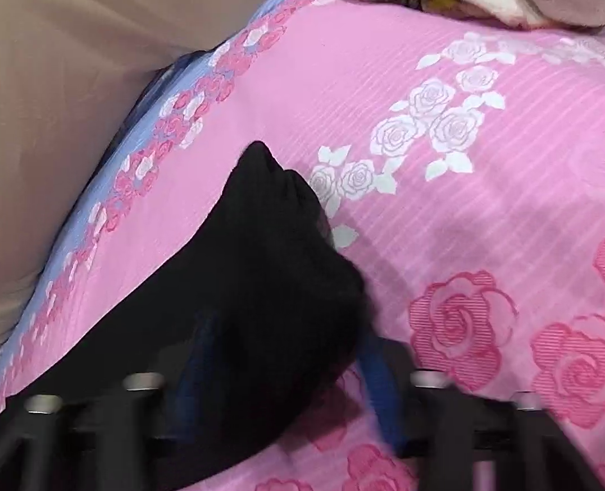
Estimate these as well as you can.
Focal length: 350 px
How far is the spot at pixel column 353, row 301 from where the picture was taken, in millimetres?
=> 117 mm
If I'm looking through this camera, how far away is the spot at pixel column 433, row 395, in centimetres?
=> 7.0 cm
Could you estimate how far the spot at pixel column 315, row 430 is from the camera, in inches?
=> 4.5 in
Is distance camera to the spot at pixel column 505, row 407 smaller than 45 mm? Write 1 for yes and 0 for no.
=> 0
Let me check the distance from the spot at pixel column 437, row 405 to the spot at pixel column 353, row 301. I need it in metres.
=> 0.055 m
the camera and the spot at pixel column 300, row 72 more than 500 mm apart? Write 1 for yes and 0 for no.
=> 0
